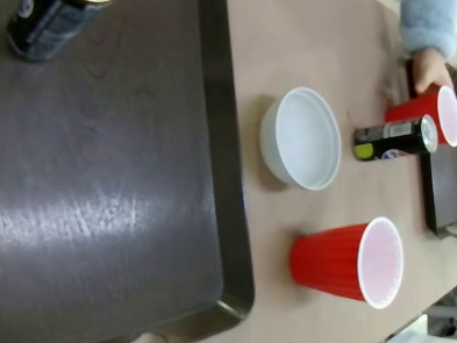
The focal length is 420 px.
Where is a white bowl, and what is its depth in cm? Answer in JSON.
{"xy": [300, 136], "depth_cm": 49.4}
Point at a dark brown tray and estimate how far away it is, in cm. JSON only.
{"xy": [84, 208], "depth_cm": 31.5}
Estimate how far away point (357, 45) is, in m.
0.632
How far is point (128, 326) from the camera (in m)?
0.337
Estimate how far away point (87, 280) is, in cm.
31.3
